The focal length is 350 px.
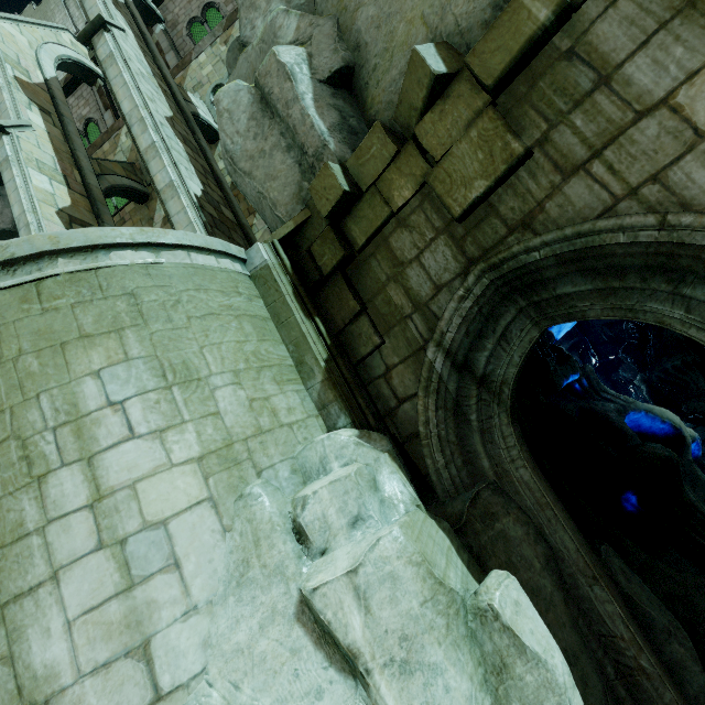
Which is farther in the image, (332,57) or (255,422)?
(332,57)

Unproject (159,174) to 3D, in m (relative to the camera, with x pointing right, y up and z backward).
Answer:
(-4.41, 4.06, -8.05)

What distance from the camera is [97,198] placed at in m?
12.0

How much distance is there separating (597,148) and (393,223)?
2264 millimetres

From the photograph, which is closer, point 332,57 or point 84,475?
point 84,475

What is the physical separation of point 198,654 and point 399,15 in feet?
23.9

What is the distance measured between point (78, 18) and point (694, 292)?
33.4 meters

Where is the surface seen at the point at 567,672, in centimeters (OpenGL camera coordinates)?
(167, -248, -273)

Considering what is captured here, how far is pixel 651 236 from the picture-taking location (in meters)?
3.11

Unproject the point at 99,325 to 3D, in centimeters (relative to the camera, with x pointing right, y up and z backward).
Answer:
(-254, 27, -354)

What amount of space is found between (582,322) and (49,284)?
22.7m

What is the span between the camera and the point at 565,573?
4352 mm

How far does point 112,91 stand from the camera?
912 cm

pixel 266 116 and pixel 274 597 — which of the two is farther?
pixel 266 116

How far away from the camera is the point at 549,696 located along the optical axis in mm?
2637

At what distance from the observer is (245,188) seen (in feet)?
20.2

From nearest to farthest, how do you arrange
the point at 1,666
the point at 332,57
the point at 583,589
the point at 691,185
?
the point at 1,666
the point at 691,185
the point at 583,589
the point at 332,57

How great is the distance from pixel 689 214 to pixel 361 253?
3451 mm

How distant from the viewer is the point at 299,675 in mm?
2658

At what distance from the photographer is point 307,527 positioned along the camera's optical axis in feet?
10.4

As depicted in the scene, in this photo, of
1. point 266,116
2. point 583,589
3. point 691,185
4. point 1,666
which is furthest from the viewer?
point 266,116

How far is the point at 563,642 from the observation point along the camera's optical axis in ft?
12.6

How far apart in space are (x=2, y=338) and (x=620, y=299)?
6.13 metres
